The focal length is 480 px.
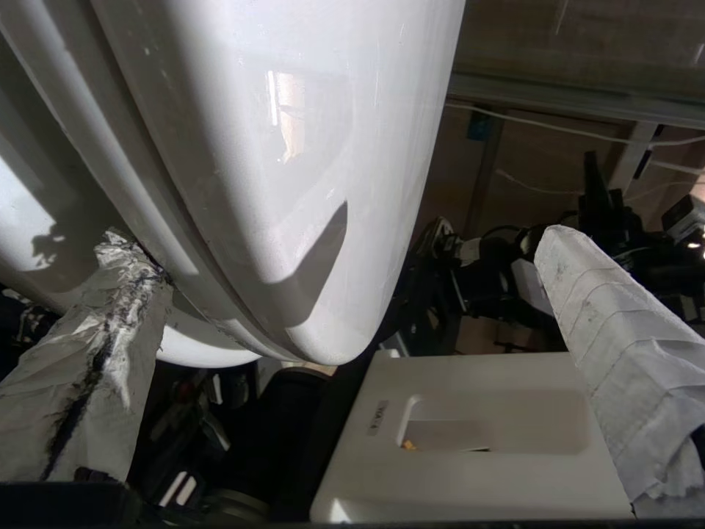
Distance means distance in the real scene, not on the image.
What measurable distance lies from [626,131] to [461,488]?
3.557 feet

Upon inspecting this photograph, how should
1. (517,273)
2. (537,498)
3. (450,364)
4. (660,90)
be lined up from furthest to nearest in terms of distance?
(660,90) > (517,273) > (450,364) > (537,498)

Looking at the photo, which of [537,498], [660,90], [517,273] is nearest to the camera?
[537,498]

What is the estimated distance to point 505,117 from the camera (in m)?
1.190

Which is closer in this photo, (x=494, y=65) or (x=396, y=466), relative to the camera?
(x=396, y=466)

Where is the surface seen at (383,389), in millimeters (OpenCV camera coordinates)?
(29, 118, 455)

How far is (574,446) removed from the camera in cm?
33.6

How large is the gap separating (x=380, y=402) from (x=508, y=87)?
3.227 ft

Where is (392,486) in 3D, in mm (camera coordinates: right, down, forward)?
(30, 168, 362)

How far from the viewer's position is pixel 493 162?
128.6 cm

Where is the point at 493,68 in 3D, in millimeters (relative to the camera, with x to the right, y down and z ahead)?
(341, -477, 1195)

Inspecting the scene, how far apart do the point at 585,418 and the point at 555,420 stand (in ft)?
0.065

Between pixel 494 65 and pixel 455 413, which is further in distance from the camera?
pixel 494 65

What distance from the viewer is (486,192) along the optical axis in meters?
1.334

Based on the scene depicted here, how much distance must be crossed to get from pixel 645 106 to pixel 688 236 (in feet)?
2.272

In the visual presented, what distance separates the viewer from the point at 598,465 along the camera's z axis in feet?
1.040

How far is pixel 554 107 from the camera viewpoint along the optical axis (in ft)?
3.765

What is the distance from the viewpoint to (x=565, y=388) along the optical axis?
37.8 centimetres

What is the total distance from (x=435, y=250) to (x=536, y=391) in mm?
316

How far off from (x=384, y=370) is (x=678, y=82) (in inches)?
41.33

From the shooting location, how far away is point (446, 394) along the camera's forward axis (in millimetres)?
425

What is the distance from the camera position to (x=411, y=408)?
43.3 cm

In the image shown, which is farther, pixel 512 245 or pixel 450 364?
pixel 512 245
